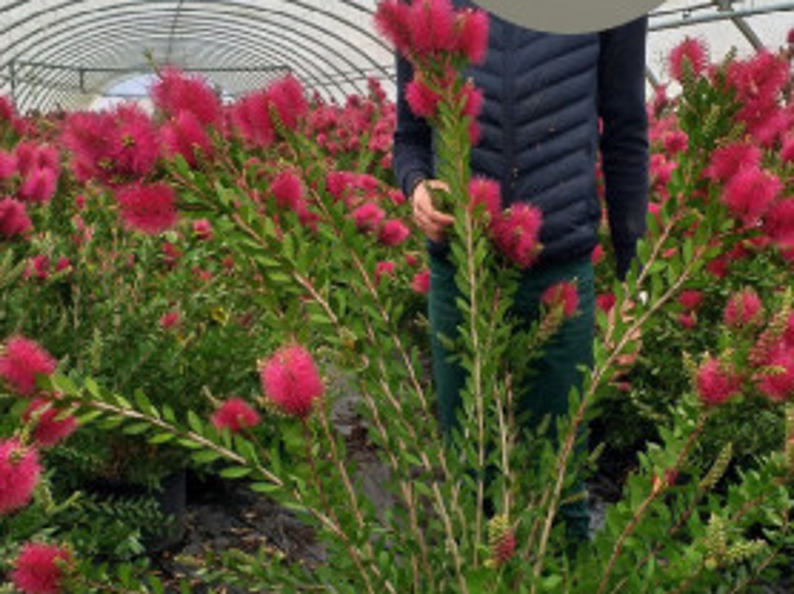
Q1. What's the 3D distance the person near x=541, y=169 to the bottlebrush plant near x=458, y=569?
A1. Somewhere around 92.1 centimetres.

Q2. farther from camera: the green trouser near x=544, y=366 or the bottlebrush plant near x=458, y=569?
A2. The green trouser is further away.

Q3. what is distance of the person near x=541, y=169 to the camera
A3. Depth: 276.0 centimetres.

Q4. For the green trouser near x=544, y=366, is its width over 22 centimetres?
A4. yep

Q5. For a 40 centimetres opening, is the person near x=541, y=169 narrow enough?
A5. nope

